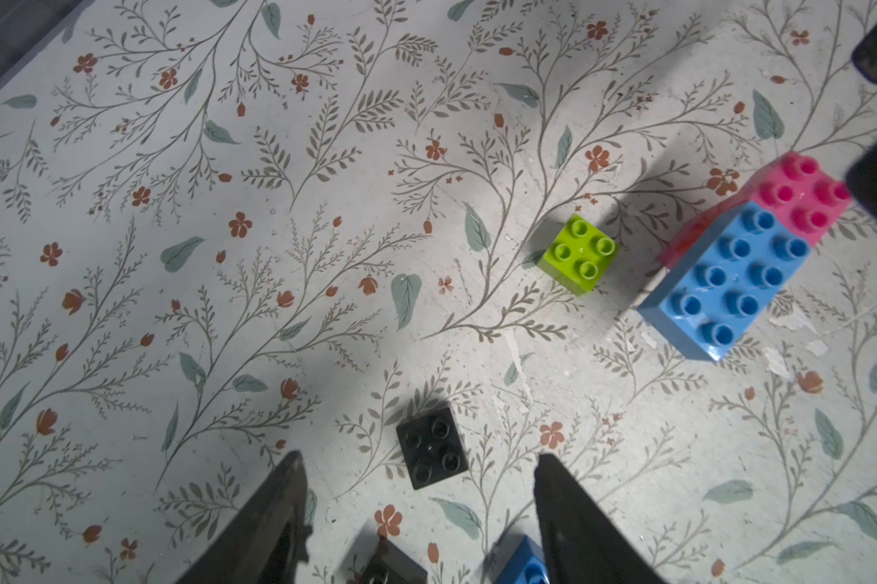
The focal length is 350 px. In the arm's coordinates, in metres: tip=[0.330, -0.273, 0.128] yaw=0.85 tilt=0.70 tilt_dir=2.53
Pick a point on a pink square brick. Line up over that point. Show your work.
Pink square brick: pixel (787, 187)
Going straight down, the gripper lands at: (445, 418)
Error right in the image ≈ 0.152 m
Error up in the image ≈ 0.096 m
Image right, in the arm's axes = (cos(yaw), sin(yaw)) = (cos(0.85), sin(0.85)) = (0.660, 0.751)
Image up, in the arm's axes = (-sin(yaw), cos(yaw)) = (-0.751, 0.660)
Move = error right × image right + error up × image up = 0.152 × (0.660, 0.751) + 0.096 × (-0.751, 0.660) = (0.028, 0.178) m
Goal = tip + move = (0.330, -0.273) + (0.028, 0.178) = (0.358, -0.095) m
Distance to move = √(0.028² + 0.178²) = 0.180 m
Lined up before the move (within 0.02 m)? 0.180 ≥ 0.02, so no
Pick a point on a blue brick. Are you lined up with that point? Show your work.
Blue brick: pixel (702, 307)
Going straight down, the gripper lands at: (445, 418)
Error right in the image ≈ 0.109 m
Error up in the image ≈ 0.048 m
Image right, in the arm's axes = (cos(yaw), sin(yaw)) = (cos(0.85), sin(0.85)) = (0.660, 0.751)
Image up, in the arm's axes = (-sin(yaw), cos(yaw)) = (-0.751, 0.660)
Move = error right × image right + error up × image up = 0.109 × (0.660, 0.751) + 0.048 × (-0.751, 0.660) = (0.036, 0.114) m
Goal = tip + move = (0.330, -0.273) + (0.036, 0.114) = (0.366, -0.159) m
Distance to move = √(0.036² + 0.114²) = 0.120 m
Lined up (within 0.02 m)? 0.120 ≥ 0.02, so no
